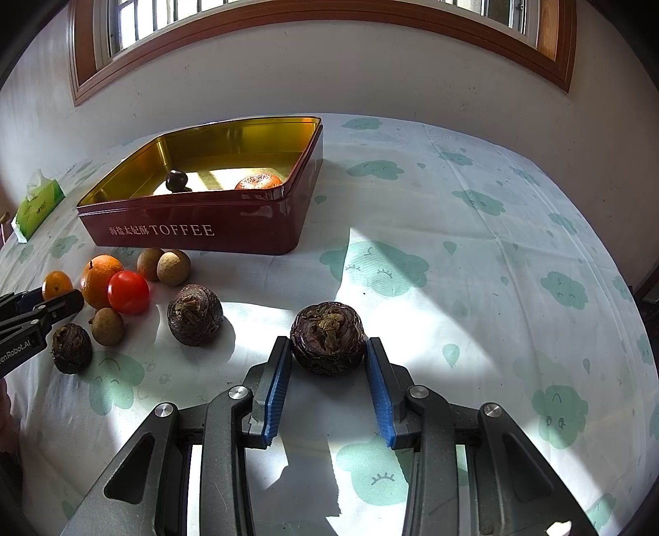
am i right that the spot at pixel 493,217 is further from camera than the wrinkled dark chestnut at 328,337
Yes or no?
yes
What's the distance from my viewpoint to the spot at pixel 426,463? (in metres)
0.045 metres or so.
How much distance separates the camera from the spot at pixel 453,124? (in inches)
Maybe 18.5 inches.
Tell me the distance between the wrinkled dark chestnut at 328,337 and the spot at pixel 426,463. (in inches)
I'd say 2.7 inches.
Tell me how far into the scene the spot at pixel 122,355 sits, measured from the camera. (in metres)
0.117 metres from the camera.
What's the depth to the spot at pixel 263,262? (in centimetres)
I'd say 16.8 centimetres.
